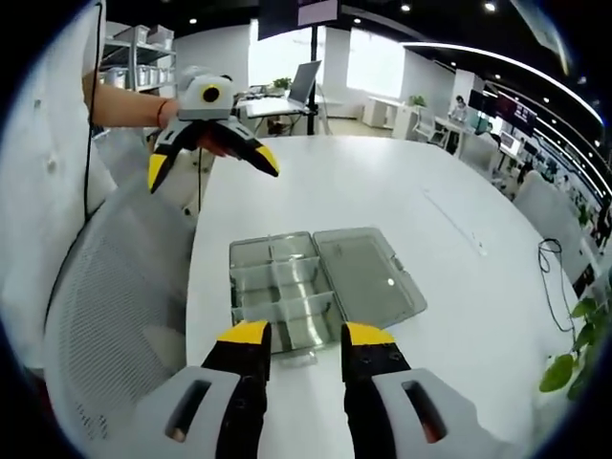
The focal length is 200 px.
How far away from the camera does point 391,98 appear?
13.129ft

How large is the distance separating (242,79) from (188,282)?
4.602 metres

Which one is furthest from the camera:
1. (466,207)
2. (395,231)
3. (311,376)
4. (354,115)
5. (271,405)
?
(354,115)

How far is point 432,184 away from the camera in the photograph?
0.543m

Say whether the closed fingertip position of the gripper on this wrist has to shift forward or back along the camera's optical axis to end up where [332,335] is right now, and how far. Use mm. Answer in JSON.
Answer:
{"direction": "forward", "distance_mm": 97}

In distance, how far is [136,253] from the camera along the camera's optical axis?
0.689 ft

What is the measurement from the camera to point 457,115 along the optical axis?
251.9 cm

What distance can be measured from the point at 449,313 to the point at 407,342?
9.5 cm

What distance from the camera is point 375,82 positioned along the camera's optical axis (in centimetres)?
372.1

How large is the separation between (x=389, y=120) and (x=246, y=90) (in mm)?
3293

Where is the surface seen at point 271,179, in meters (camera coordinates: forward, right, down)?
(0.491, -0.090, -0.137)

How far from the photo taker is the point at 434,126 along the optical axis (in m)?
2.510

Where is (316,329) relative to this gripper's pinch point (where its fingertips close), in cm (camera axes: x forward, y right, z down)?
(10.3, 0.7, 5.5)

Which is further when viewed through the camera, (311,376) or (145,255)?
(145,255)

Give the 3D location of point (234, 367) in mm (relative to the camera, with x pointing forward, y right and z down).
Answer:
(62, -28, 52)

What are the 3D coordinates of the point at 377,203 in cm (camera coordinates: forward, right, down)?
(43.5, 15.9, -7.0)

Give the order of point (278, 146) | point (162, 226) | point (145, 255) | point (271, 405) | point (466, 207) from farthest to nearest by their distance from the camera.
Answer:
point (278, 146) → point (466, 207) → point (162, 226) → point (145, 255) → point (271, 405)

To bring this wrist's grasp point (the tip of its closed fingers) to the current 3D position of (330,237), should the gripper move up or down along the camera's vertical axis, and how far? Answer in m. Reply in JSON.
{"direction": "up", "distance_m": 0.056}

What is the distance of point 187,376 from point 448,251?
43.2 centimetres

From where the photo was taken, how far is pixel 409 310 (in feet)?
0.728

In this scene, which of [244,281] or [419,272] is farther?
[419,272]

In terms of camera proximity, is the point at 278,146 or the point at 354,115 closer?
the point at 278,146

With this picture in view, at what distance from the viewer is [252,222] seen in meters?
0.368

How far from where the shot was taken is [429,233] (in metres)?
0.369

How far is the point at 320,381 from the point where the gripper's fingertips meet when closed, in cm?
11.6

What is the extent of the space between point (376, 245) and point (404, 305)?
10.7 centimetres

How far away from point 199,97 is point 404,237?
15.84 inches
